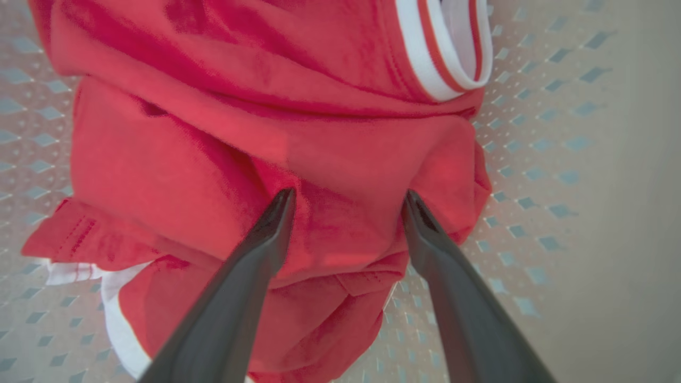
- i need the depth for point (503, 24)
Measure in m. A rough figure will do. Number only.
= 0.12
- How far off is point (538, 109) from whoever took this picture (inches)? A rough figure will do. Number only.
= 4
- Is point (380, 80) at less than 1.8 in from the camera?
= no
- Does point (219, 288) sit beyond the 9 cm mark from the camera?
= no
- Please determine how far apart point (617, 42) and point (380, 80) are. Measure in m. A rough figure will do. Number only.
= 0.08
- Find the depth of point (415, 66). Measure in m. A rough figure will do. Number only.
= 0.10
